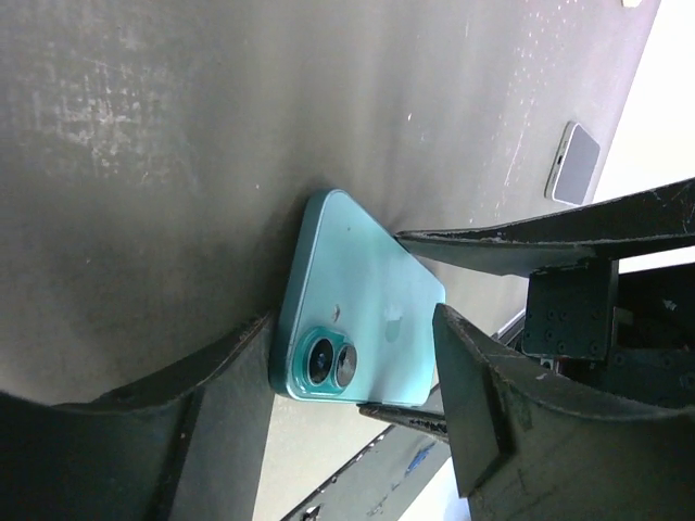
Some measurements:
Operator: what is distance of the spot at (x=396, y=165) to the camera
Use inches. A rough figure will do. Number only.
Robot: 7
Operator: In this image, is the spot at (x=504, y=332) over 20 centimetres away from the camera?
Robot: Yes
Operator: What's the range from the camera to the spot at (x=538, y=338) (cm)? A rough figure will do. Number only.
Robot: 20
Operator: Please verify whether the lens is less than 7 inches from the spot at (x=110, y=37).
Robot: Yes
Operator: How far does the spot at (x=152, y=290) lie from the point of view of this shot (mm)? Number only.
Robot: 110
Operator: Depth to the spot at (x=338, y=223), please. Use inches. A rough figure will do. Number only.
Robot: 6
